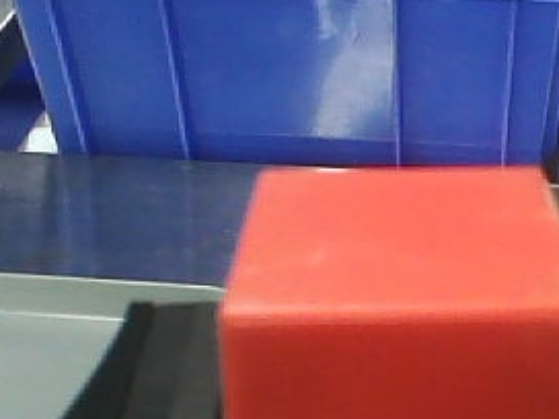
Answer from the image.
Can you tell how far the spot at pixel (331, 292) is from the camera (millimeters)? 87 millimeters
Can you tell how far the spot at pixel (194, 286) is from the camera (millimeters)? 505 millimeters
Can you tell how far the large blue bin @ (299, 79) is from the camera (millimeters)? 604 millimeters
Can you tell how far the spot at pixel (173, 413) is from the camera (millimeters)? 96 millimeters
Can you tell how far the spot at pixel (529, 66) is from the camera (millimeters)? 567 millimeters
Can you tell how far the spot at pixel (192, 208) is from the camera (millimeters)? 600 millimeters
